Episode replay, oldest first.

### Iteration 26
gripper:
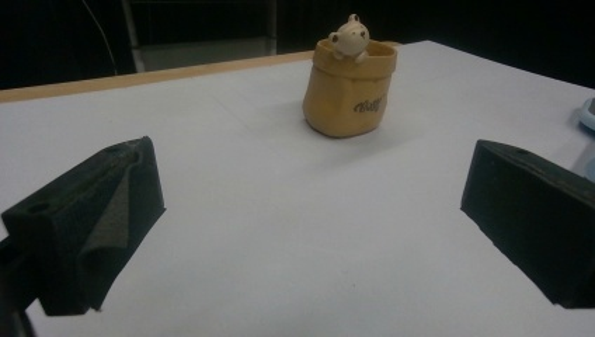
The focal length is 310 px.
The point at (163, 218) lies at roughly 19.8 cm from the camera.
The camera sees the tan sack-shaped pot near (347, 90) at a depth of 26.9 cm.
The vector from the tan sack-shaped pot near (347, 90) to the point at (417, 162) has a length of 9.0 cm.

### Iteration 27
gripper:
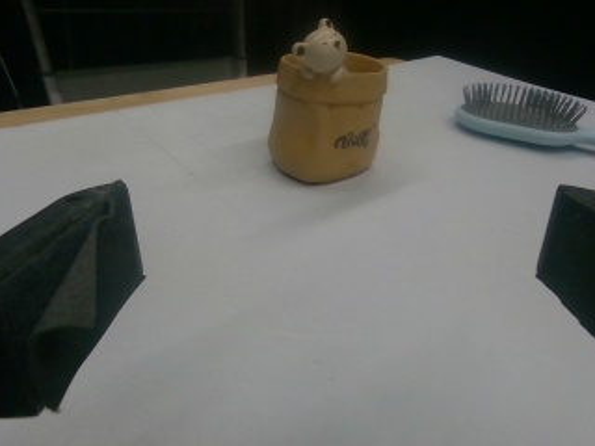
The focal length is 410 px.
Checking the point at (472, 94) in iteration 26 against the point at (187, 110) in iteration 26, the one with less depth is the point at (187, 110) in iteration 26.
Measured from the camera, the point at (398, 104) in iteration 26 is 37.7 cm away.

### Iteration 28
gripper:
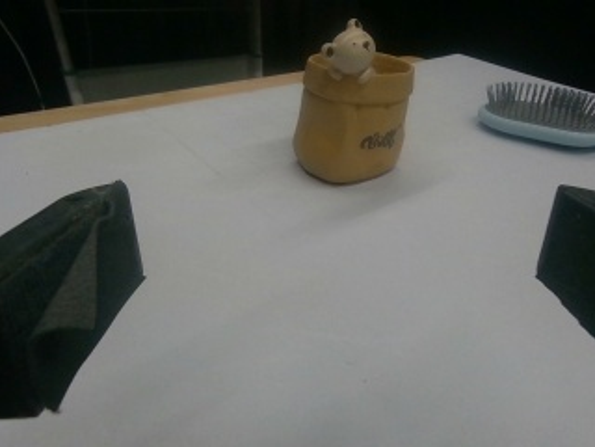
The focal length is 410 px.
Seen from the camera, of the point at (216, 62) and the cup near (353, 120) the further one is the point at (216, 62).
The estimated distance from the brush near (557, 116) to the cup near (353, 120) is 24.1 cm.

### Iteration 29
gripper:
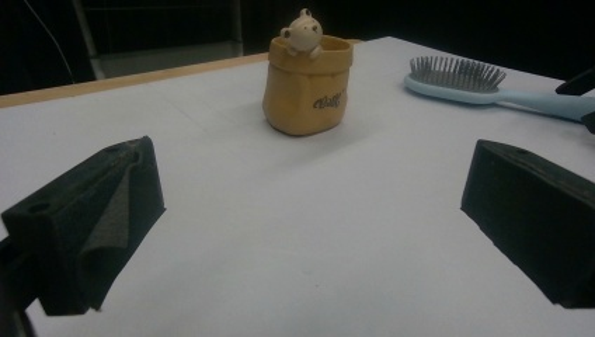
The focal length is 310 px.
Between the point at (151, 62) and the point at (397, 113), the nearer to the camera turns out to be the point at (397, 113).
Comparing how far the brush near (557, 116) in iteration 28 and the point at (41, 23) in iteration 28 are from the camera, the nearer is the brush near (557, 116) in iteration 28.

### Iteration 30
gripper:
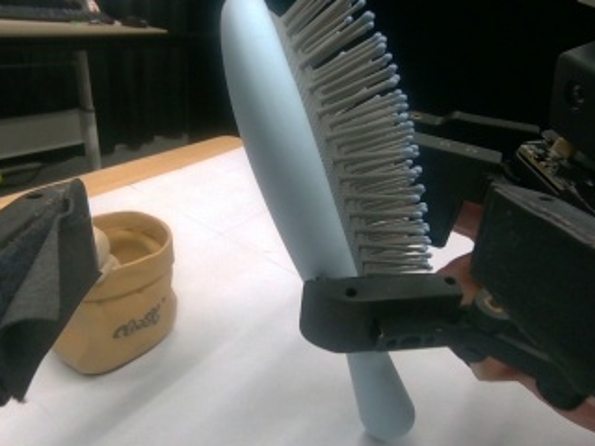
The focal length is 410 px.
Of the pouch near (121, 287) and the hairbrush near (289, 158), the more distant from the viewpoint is the pouch.
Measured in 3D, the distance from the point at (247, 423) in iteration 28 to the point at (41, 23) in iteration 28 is 163.0 cm.

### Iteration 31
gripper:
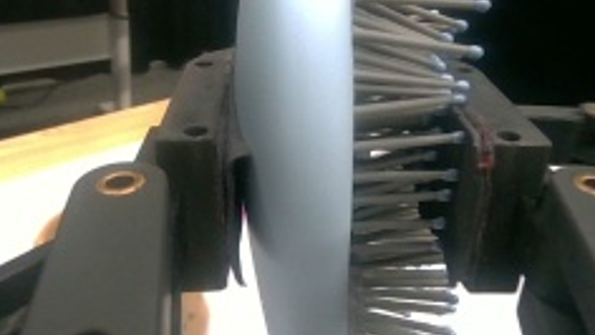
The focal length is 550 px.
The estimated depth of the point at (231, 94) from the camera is 9.8 cm.
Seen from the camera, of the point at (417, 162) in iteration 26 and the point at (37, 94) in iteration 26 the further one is the point at (37, 94) in iteration 26.
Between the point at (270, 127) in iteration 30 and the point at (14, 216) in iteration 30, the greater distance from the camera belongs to the point at (270, 127) in iteration 30.
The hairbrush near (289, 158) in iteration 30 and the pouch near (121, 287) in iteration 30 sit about 16.5 cm from each other.
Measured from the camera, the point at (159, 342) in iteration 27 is 17.6 cm away.
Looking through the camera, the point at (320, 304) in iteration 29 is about 15.4 cm away.
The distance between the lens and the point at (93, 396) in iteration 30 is 23.3 cm.
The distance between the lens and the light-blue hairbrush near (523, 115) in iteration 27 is 38.1 cm.
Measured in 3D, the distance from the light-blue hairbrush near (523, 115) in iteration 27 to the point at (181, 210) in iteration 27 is 33.3 cm.
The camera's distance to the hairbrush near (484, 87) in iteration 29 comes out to 37.3 cm.
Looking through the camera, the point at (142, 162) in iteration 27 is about 31.1 cm away.
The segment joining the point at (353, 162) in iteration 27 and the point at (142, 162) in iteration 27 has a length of 15.9 cm.
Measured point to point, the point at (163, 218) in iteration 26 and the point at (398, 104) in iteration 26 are 30.0 cm apart.
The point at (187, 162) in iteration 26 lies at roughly 25.0 cm from the camera.
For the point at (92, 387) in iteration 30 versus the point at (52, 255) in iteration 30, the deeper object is the point at (92, 387) in iteration 30.
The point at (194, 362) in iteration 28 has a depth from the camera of 17.1 cm.
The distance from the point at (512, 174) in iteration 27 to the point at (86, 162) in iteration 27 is 33.6 cm.
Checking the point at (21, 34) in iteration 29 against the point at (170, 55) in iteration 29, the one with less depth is the point at (21, 34) in iteration 29.
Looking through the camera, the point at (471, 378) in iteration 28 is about 16.6 cm away.
